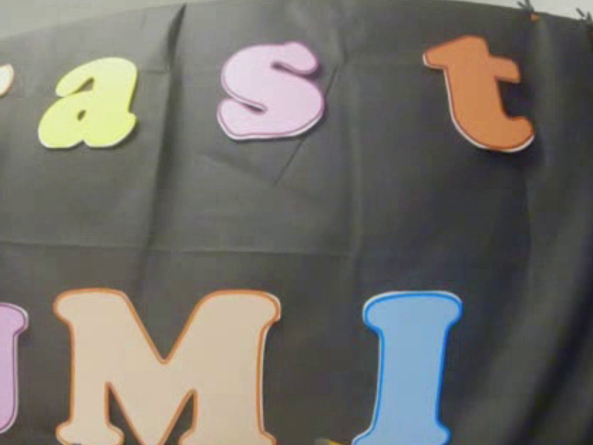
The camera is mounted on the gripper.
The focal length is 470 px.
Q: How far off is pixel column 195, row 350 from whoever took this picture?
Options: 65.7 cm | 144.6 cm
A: 65.7 cm
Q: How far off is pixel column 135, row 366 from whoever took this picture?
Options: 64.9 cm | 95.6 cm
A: 64.9 cm
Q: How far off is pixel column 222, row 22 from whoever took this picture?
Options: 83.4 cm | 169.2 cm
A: 83.4 cm
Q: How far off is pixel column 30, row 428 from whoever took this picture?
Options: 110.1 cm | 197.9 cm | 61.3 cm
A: 61.3 cm
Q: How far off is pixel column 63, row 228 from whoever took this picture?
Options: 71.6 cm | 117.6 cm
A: 71.6 cm
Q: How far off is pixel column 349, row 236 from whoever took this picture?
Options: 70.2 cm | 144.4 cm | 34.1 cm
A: 70.2 cm
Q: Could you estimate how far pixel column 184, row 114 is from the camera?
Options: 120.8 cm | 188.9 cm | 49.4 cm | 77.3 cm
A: 77.3 cm
